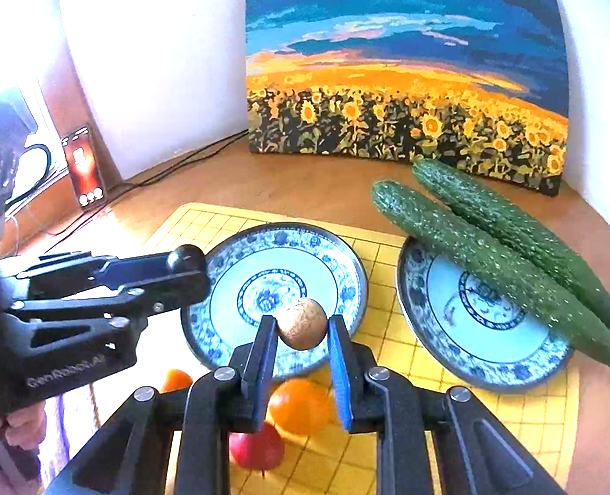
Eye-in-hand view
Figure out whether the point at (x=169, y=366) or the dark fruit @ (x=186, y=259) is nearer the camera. the dark fruit @ (x=186, y=259)
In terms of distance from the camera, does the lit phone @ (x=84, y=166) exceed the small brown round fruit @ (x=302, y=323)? yes
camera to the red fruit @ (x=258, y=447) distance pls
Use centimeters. 11.2 centimetres
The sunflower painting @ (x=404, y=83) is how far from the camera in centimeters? 28.3 centimetres
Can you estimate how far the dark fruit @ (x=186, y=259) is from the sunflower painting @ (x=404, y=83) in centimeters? 32.5 centimetres
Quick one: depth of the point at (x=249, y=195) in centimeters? 32.6 centimetres
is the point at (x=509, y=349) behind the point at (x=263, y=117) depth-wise no
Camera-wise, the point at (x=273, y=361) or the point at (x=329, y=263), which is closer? the point at (x=273, y=361)
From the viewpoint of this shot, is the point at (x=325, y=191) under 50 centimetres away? yes
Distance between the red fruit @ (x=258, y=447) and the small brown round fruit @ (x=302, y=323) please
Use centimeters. 7.8 centimetres
